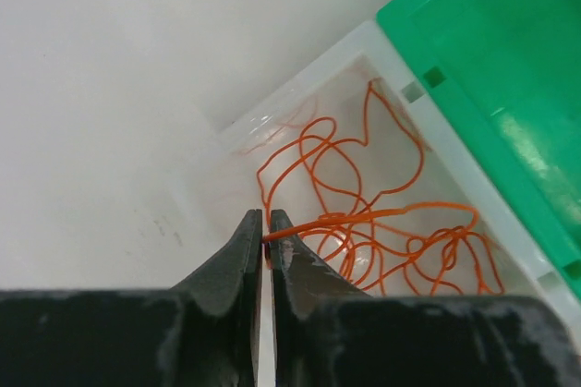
Counting only the direction the gripper points, the green tray @ [522, 29] is ahead of the jaw tips by 11.0 centimeters.
Laterally, the green tray @ [522, 29] lies away from the gripper tips by 13.7 centimeters right.
